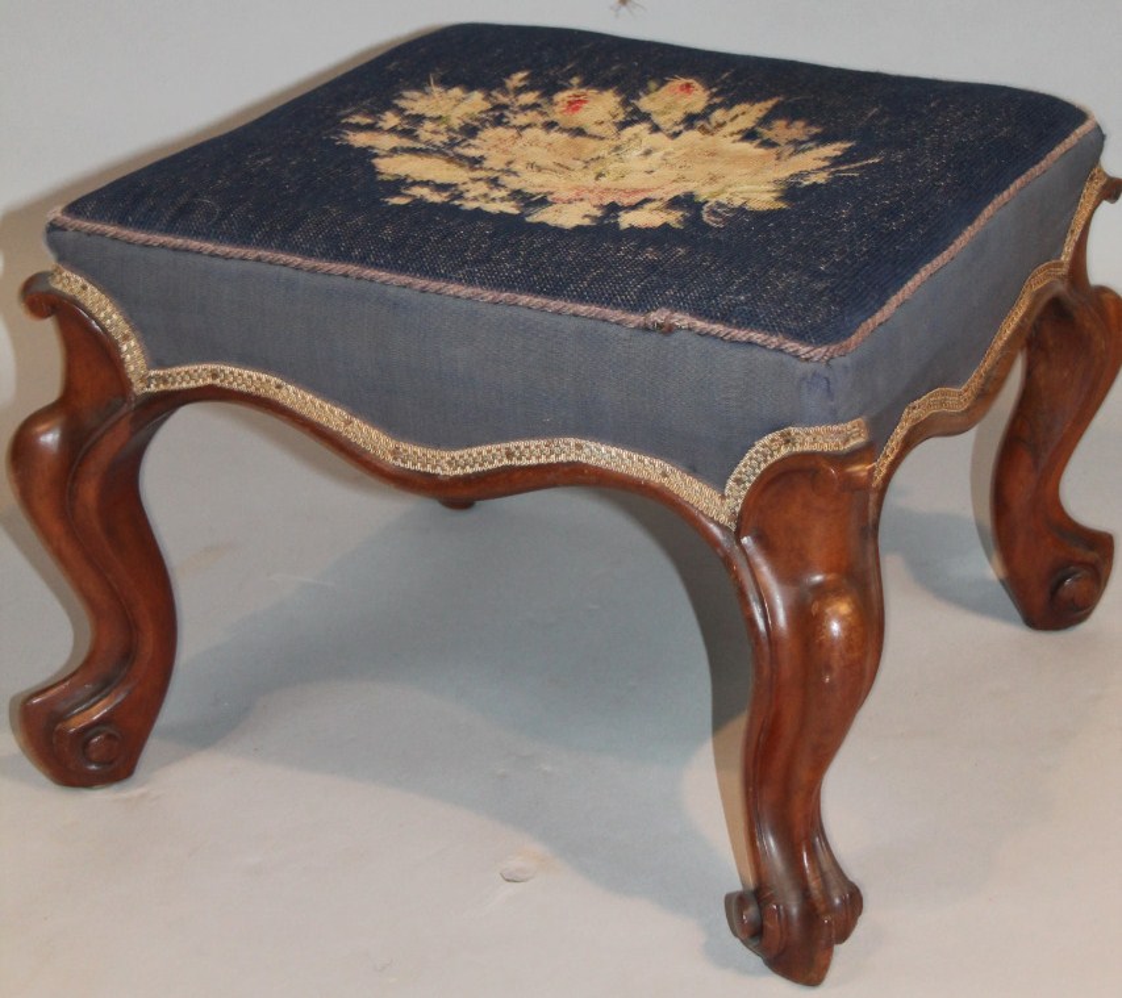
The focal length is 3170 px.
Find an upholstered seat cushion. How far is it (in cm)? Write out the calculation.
Pixel: (593, 238)
Opposite edges: (57, 254), (1067, 230)
Span in the image = √((1067 − 57)² + (254 − 230)²) = 1010 px
Real span ≈ 55.0 cm
Distance = focal length × real span ÷ span in the image = 3170 × 55.0 ÷ 1010 = 172.6 cm
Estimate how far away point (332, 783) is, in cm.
186.4
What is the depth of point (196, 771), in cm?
188.4
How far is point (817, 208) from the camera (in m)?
1.697
